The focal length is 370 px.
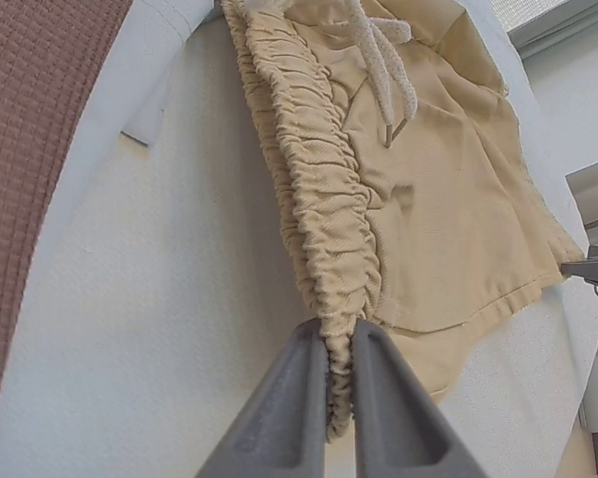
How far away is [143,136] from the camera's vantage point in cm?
10.8

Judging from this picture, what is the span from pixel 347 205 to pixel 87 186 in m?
0.070

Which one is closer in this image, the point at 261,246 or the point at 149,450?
the point at 149,450

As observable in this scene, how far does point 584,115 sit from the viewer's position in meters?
1.589

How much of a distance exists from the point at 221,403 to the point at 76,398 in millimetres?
41

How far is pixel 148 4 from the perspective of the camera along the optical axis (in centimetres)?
9.5

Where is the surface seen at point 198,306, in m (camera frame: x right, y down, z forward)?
(-0.030, 0.021, 0.111)

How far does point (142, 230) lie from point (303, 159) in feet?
0.166

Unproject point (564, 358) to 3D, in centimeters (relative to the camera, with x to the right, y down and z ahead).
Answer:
(31.4, 16.5, 39.4)

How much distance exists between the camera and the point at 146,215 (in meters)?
0.106

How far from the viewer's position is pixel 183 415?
0.100 metres

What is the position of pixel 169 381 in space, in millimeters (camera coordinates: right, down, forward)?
(-35, 39, 99)

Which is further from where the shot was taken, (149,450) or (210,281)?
(210,281)

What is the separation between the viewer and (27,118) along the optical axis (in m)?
0.066

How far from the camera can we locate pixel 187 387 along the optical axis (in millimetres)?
103

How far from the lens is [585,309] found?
0.605 meters

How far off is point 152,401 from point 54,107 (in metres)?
0.076

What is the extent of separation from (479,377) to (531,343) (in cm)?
13.4

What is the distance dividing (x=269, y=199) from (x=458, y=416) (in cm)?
15.5

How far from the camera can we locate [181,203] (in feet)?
0.378
